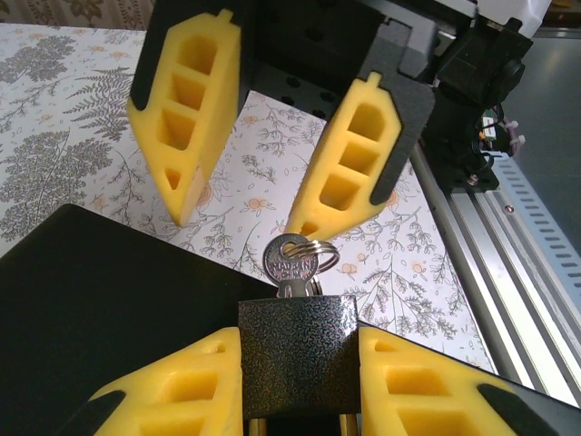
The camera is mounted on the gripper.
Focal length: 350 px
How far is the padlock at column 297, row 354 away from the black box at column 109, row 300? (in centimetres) 6.5 centimetres
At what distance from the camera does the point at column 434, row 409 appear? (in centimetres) 5.7 centimetres
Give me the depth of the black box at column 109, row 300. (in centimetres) 11.0 centimetres
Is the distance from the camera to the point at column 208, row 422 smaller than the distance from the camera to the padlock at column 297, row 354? yep
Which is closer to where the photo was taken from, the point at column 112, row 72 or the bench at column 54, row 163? the bench at column 54, row 163
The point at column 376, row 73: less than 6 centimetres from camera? nope
